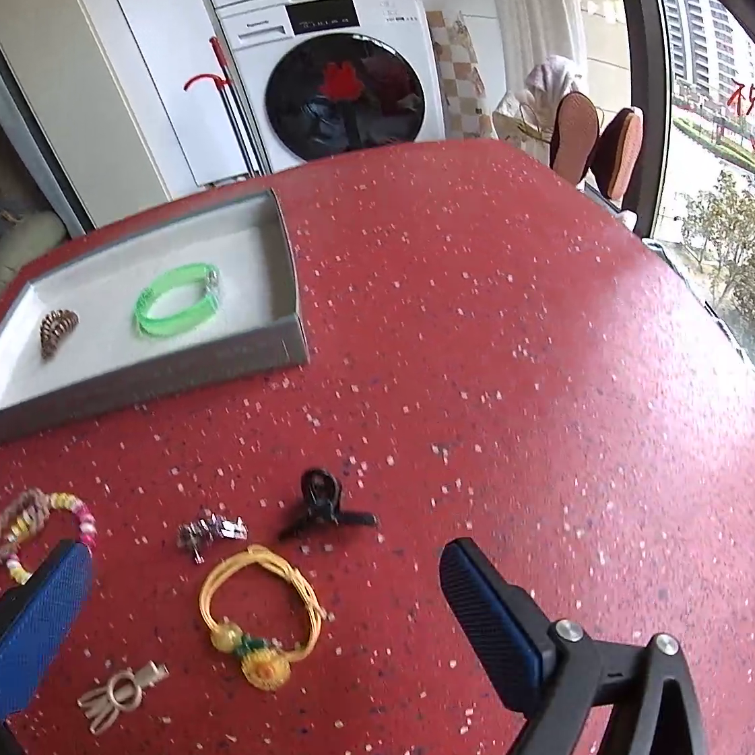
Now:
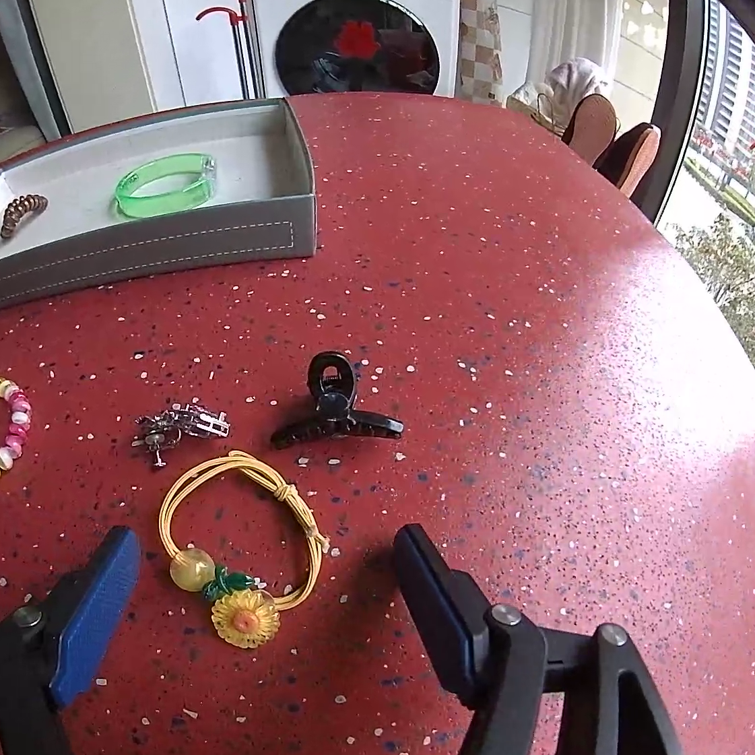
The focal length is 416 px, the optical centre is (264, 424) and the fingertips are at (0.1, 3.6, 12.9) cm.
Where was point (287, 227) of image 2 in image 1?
[281, 345]
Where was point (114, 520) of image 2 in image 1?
[167, 604]
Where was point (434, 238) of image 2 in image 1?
[414, 323]
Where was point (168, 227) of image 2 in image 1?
[184, 356]
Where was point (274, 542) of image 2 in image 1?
[285, 612]
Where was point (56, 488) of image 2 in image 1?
[123, 582]
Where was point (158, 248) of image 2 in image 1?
[178, 373]
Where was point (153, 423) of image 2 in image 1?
[190, 531]
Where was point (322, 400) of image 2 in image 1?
[313, 506]
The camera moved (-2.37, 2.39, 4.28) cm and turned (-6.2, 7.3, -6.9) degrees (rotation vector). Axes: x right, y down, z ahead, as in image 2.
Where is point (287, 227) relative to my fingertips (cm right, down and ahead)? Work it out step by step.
Same point in image 1: (281, 345)
Lens distortion: too large to triangulate
Depth ≈ 18.1 cm
Right of the camera ≈ 1.1 cm
Down from the camera ≈ -9.4 cm
Offset = (right, down, depth) − fingertips = (1.1, -9.4, 18.1) − (0.1, 3.6, 12.9) = (1.0, -13.0, 5.2) cm
Would closing now pinch that exact spot? no
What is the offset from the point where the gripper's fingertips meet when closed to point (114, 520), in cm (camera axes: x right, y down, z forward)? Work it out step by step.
Same point in image 1: (167, 604)
Lens distortion: too large to triangulate
Depth ≈ 13.6 cm
Right of the camera ≈ -5.2 cm
Down from the camera ≈ 3.4 cm
Offset = (right, down, depth) − fingertips = (-5.2, 3.4, 13.6) − (0.1, 3.6, 12.9) = (-5.3, -0.2, 0.7) cm
Would closing now pinch that exact spot? no
